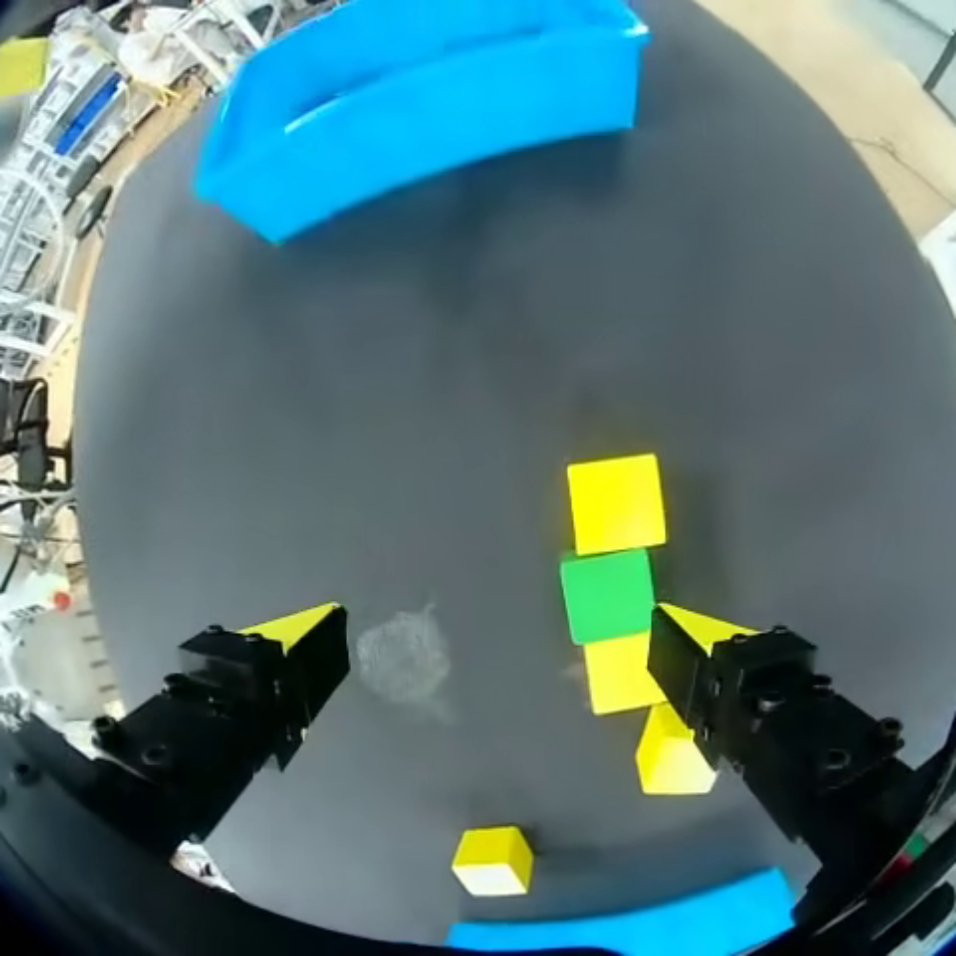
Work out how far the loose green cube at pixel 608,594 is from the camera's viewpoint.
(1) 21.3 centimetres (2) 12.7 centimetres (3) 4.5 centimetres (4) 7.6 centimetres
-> (2)
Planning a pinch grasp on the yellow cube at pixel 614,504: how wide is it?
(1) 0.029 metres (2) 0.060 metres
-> (1)
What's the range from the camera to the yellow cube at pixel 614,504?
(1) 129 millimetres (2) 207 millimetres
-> (1)
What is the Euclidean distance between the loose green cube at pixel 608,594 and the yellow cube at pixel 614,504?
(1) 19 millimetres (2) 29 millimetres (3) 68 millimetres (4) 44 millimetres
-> (2)
